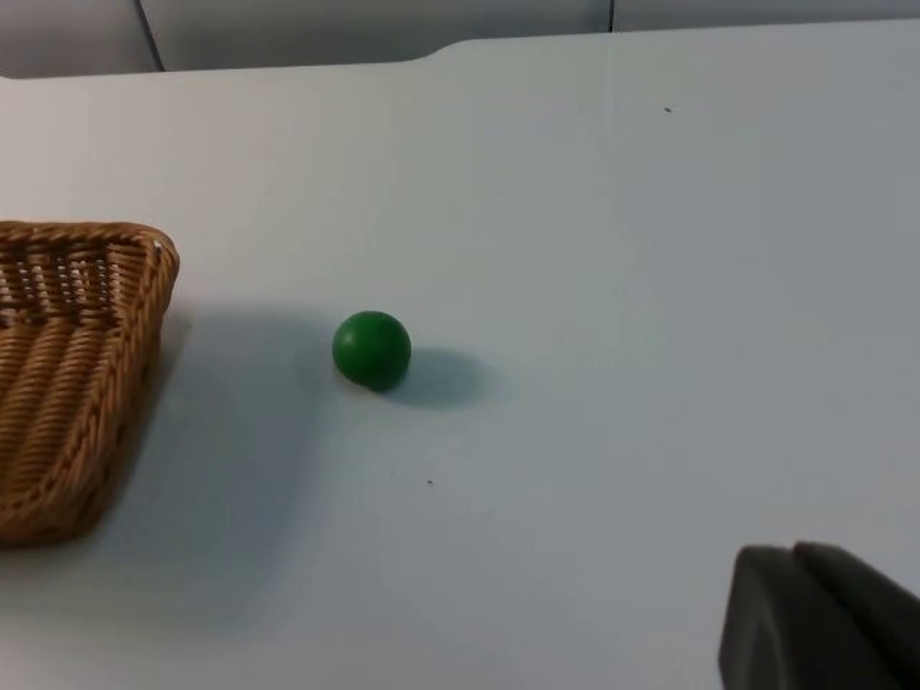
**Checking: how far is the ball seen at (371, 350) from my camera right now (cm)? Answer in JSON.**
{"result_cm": 47.5}

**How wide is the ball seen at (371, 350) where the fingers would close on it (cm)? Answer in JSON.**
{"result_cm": 4.3}

